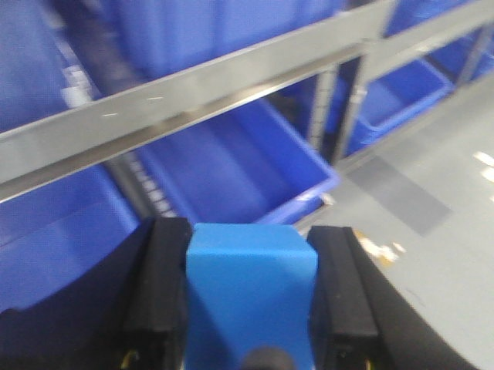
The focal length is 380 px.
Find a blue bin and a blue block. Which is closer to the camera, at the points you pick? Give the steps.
Blue bin: pixel (239, 166), depth ≈ 102.7 cm
Blue block: pixel (251, 273), depth ≈ 10.0 cm
Compare the depths: 10.0 < 102.7
Closer: blue block
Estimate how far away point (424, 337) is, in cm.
7.0
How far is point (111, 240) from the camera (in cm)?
80.3
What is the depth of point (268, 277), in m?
0.100
